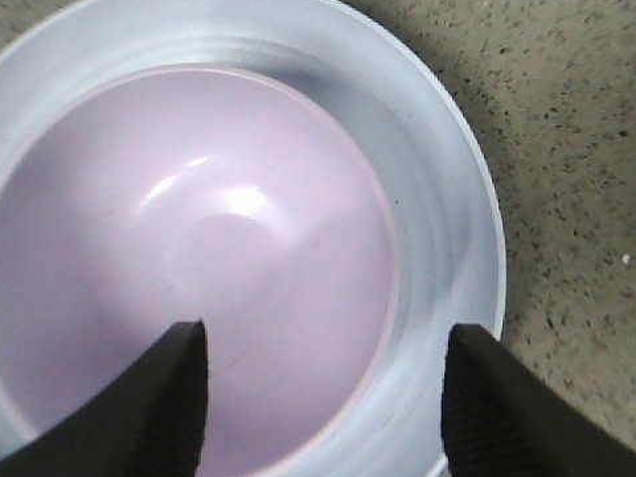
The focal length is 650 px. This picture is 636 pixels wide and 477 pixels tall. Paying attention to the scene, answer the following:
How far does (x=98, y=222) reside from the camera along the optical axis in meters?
0.244

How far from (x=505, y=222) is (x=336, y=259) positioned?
67 millimetres

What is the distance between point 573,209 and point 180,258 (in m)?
0.149

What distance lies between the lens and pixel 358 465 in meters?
0.222

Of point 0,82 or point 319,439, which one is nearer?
point 319,439

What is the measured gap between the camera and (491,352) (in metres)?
0.105

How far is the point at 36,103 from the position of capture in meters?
0.263

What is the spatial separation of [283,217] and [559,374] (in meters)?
0.114

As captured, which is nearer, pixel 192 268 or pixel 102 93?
pixel 102 93

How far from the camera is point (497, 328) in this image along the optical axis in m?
0.210

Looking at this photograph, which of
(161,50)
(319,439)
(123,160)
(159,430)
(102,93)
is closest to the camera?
(159,430)

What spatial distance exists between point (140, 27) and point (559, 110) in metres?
0.169

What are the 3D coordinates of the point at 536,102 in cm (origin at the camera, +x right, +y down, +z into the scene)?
(8.5, -5.3, 25.2)

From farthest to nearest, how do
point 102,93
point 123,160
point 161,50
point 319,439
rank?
1. point 161,50
2. point 123,160
3. point 102,93
4. point 319,439

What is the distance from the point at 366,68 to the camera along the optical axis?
242 millimetres

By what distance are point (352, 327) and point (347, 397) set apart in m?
0.032

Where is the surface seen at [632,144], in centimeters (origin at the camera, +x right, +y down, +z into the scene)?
(11.9, -3.5, 24.4)

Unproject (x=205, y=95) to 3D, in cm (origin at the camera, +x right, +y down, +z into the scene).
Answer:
(-3.9, -5.0, 22.7)

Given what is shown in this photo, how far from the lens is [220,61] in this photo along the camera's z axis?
263 mm

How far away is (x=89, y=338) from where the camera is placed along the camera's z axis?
23.2cm

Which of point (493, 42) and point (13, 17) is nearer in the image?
point (493, 42)

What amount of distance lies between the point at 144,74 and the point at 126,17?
5.7 centimetres

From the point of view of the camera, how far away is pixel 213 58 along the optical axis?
264mm
